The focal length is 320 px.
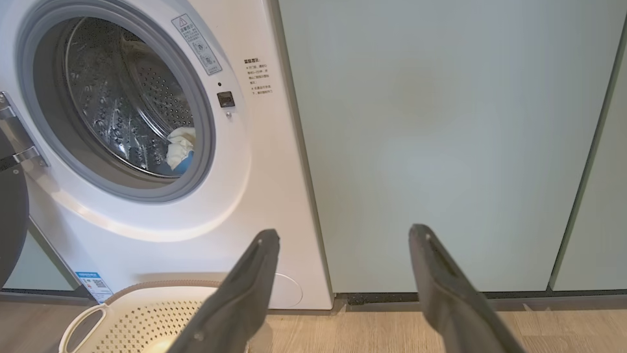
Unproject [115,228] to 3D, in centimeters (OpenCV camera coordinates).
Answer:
(-38.9, 10.3, 64.9)

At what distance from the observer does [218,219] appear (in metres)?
0.591

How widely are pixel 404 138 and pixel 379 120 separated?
0.145ft

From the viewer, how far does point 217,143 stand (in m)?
0.529

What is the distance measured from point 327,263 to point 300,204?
138 millimetres

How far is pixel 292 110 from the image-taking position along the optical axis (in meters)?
0.466

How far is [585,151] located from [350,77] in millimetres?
345

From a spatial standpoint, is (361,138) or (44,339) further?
(44,339)

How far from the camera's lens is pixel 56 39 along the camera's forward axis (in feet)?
1.726

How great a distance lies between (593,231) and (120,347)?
889 millimetres

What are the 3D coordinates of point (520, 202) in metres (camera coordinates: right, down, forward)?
(0.319, 0.039, 0.459)

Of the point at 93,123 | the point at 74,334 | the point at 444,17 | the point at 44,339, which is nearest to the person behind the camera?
the point at 444,17

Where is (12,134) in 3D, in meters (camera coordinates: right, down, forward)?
(-0.511, -0.070, 0.568)

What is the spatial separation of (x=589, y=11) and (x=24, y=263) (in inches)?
45.22

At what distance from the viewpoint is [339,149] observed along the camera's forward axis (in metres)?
0.472

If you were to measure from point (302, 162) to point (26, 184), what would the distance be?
49.6cm

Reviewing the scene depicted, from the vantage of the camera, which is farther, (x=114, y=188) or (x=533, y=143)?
(x=114, y=188)

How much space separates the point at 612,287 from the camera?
50.0 centimetres

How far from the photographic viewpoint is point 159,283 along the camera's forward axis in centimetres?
65.3

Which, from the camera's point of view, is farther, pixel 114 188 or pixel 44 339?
pixel 44 339

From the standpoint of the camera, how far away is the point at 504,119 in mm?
408

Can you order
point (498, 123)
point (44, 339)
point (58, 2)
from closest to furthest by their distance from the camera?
point (498, 123) < point (58, 2) < point (44, 339)

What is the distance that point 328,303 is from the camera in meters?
0.647
